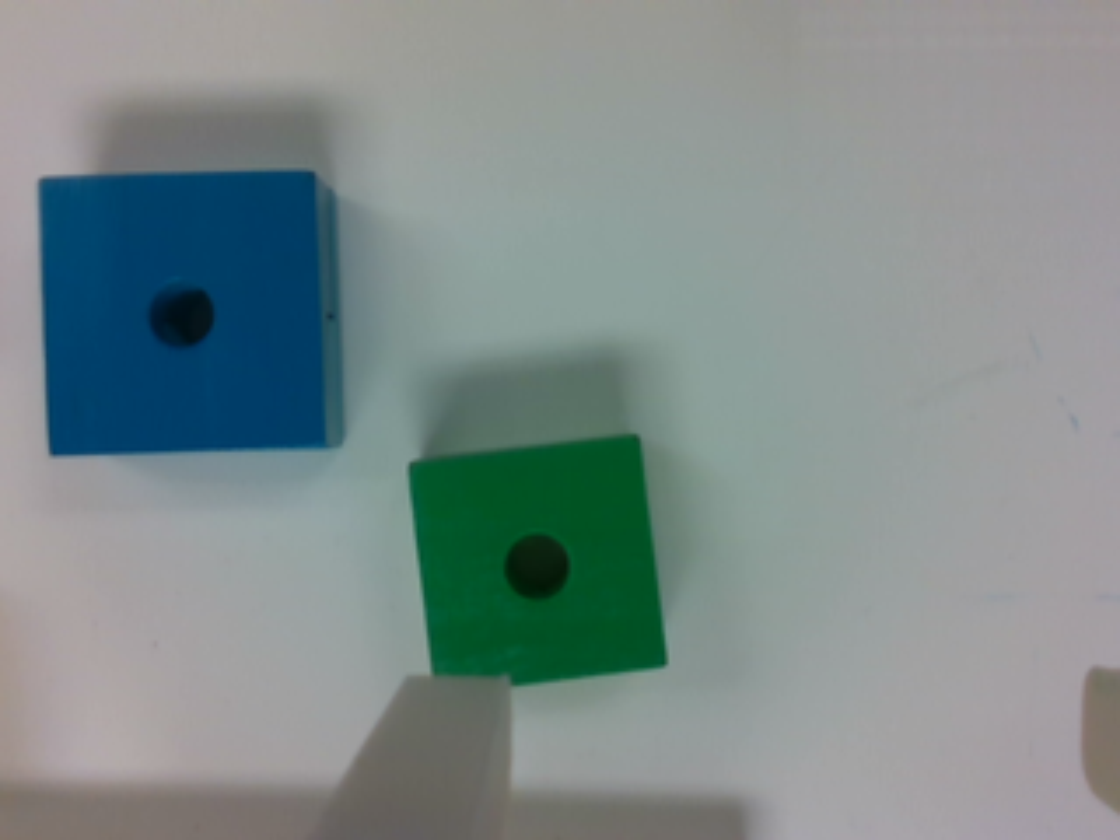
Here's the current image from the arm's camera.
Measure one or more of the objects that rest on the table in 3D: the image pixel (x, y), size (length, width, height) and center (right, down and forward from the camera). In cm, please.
1. blue block: [183, 313], [7.1, 6.8, 2.9], [-9.3, -2.7, 28.2] cm
2. green block: [537, 565], [5.8, 5.7, 3.1], [-0.6, 3.6, 28.3] cm

